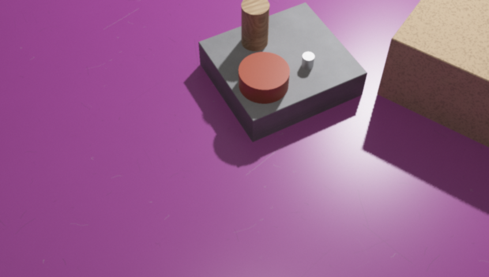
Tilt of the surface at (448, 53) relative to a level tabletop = 0°
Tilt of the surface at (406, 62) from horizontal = 90°
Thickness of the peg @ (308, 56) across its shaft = 1.2 centimetres
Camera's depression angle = 53°
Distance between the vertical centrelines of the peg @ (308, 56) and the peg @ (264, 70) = 5.1 centimetres
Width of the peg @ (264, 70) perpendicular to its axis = 4.9 centimetres
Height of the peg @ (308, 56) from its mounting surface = 1.3 centimetres
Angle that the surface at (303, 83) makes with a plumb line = 90°
